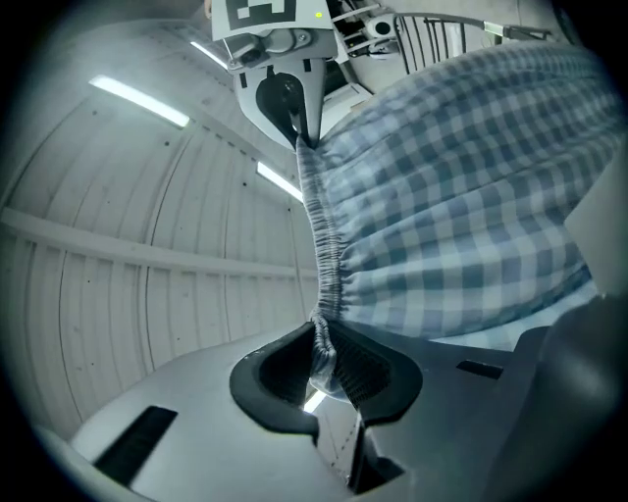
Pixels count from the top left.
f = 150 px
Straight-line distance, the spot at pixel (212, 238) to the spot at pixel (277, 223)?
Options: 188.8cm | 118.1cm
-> 118.1cm
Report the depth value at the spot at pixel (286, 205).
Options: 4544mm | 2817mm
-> 2817mm
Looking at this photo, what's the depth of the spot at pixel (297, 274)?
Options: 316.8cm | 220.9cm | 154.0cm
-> 220.9cm
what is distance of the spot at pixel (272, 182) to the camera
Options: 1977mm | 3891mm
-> 1977mm
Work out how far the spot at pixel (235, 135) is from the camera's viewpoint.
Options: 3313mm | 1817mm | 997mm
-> 1817mm
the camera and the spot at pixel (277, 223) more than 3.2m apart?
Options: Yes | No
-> No
